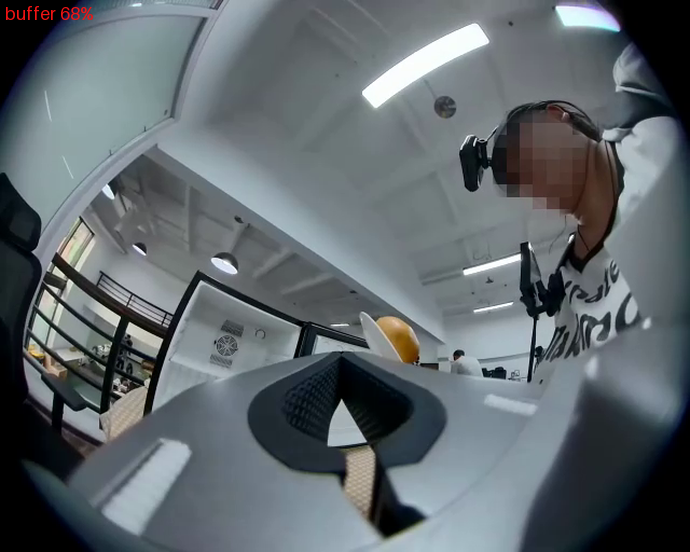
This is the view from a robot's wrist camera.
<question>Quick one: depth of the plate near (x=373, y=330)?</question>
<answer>roughly 0.21 m</answer>
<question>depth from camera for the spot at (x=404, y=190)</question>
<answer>roughly 2.40 m</answer>
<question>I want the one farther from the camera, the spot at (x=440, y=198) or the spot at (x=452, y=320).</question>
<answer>the spot at (x=452, y=320)</answer>
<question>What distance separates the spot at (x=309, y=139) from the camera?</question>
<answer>roughly 1.89 m</answer>
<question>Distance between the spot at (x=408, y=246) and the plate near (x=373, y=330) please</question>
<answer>roughly 3.52 m</answer>
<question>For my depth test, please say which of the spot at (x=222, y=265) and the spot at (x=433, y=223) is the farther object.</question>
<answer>the spot at (x=433, y=223)</answer>
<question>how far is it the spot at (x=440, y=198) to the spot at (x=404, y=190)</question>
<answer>roughly 0.63 m</answer>
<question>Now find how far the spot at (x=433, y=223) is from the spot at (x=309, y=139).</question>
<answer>roughly 2.54 m</answer>
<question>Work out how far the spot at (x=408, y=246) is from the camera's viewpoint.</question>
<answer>roughly 3.38 m</answer>
